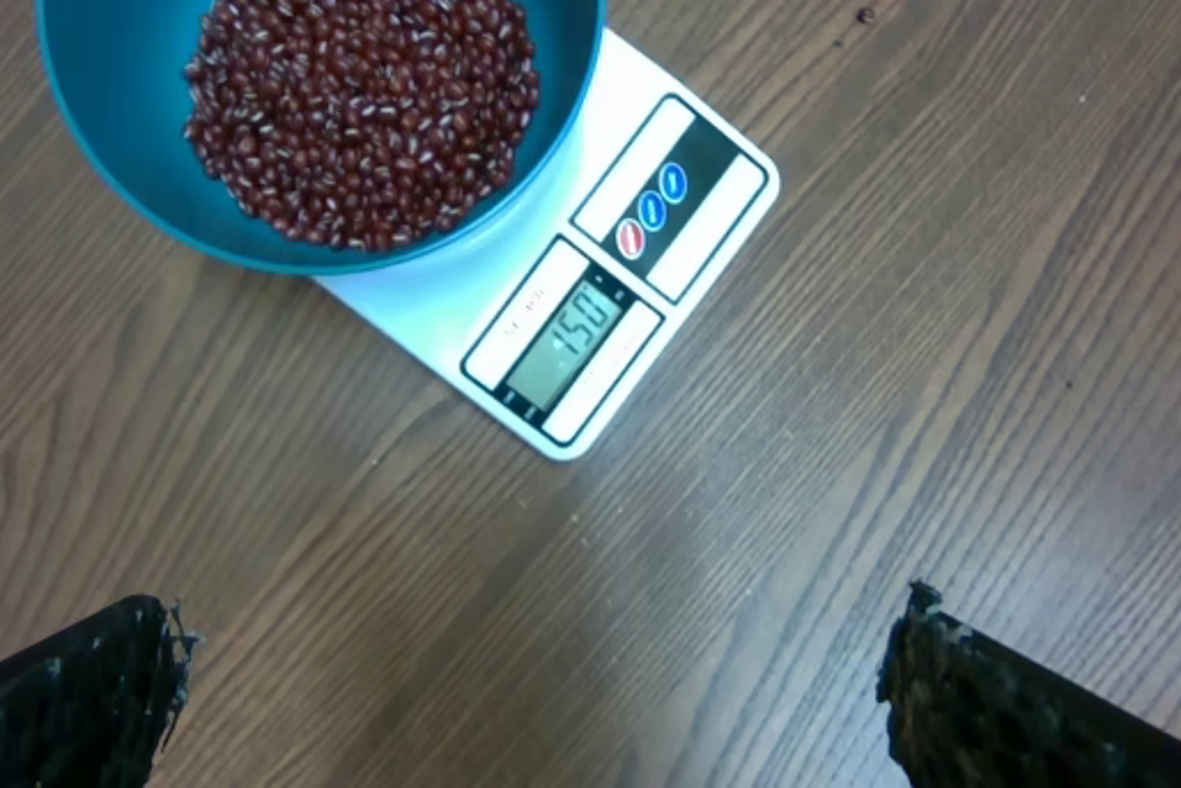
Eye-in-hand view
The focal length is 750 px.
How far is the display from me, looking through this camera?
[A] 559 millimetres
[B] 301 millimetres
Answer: [B] 301 millimetres
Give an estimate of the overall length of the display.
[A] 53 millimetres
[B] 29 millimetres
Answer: [A] 53 millimetres
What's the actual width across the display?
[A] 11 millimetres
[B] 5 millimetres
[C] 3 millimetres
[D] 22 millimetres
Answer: [D] 22 millimetres
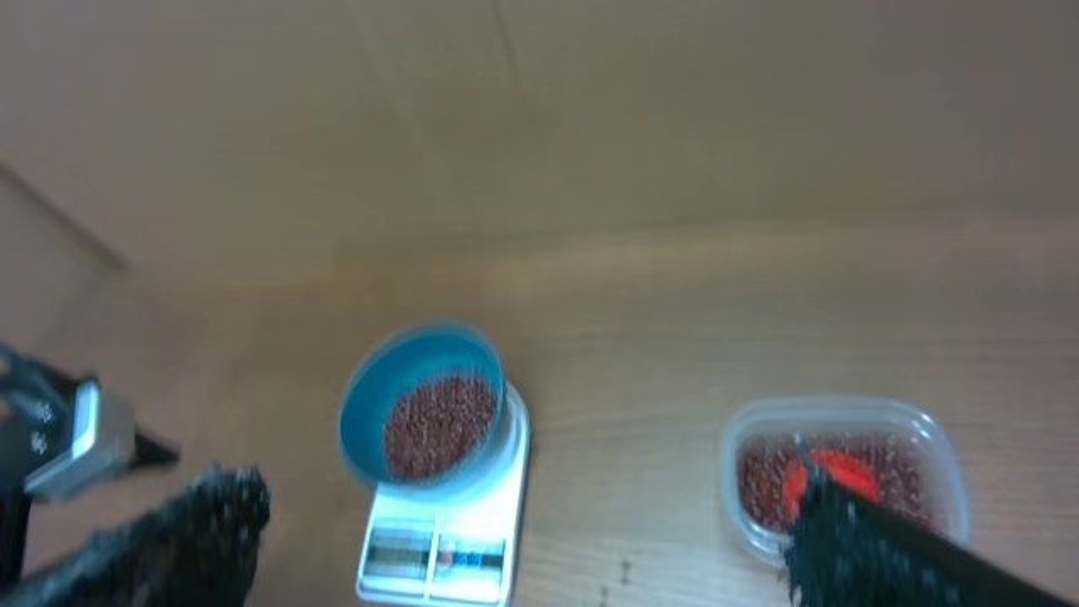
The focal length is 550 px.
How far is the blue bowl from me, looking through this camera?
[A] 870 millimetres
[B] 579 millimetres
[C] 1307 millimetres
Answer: [B] 579 millimetres
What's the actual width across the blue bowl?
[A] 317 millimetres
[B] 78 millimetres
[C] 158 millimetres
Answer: [C] 158 millimetres
